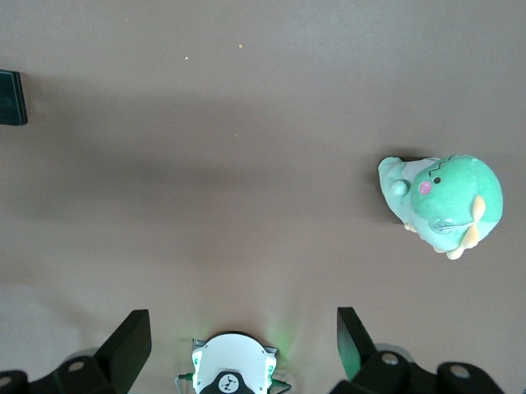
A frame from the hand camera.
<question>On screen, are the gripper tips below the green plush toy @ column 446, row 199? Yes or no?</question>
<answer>Yes</answer>
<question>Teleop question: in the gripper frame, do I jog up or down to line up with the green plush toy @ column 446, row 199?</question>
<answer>Up</answer>
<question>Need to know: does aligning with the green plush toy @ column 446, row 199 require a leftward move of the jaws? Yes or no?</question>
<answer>No</answer>
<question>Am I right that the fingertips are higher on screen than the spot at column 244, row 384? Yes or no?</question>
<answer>Yes</answer>
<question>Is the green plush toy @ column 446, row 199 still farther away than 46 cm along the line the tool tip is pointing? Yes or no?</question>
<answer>No</answer>
